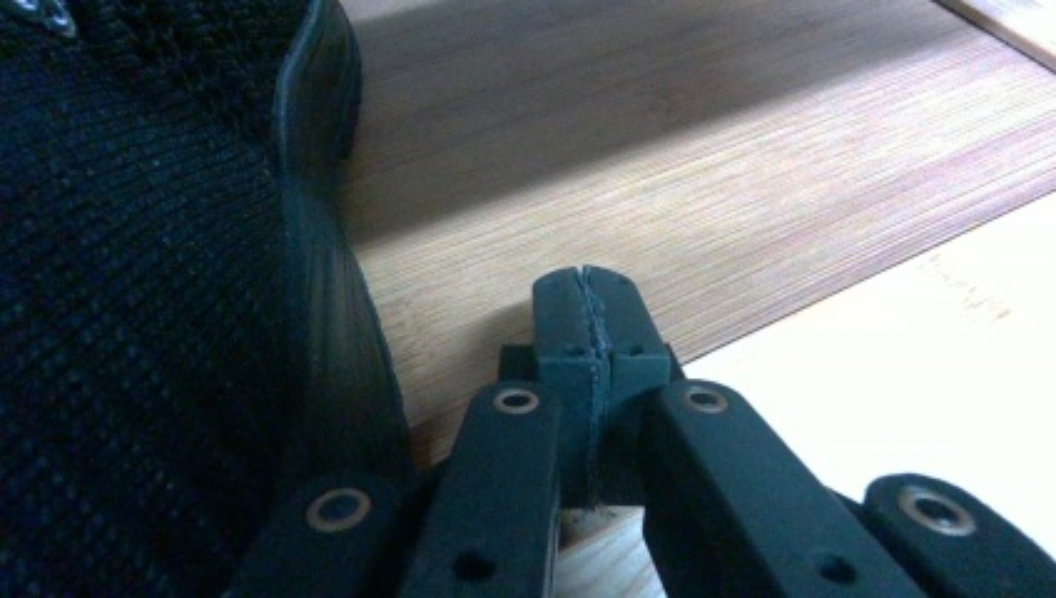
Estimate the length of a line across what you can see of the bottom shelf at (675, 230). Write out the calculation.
Actual size ≈ 14.8 cm
Opposite edges: (349, 230), (962, 230)
Apparent size = 962 − 349 = 613 px
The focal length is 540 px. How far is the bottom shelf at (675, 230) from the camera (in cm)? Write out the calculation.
Depth = focal length × actual size / apparent size = 540 × 14.8 / 613 = 13.0 cm
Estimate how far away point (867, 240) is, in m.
0.128
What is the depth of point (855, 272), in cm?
12.2
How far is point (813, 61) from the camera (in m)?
0.164
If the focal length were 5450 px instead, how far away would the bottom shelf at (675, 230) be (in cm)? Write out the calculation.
Depth = focal length × actual size / apparent size = 5450 × 14.8 / 613 = 131.6 cm
